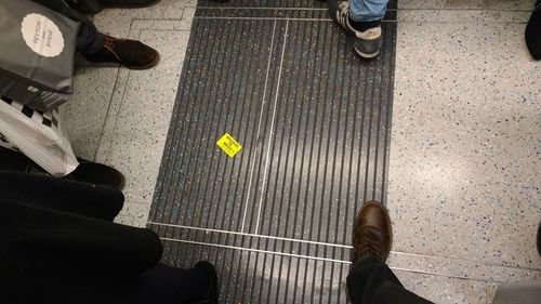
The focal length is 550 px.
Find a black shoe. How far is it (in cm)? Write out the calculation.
Location: (126, 53)
Edges: (84, 55), (159, 56)
Size in pixels = √((159 − 84)² + (56 − 55)²) = 75 px
True size ≈ 23.1 cm
Depth = focal length × true size / size in pixels = 550 × 23.1 / 75 = 169.4 cm
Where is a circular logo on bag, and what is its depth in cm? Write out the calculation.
Location: (42, 36)
Edges: (24, 17), (60, 53)
Size in pixels = √((60 − 24)² + (53 − 17)²) = 51 px
True size ≈ 11.7 cm
Depth = focal length × true size / size in pixels = 550 × 11.7 / 51 = 126.2 cm
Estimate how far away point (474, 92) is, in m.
1.537
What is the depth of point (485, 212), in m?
1.428
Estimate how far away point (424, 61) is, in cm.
159.4
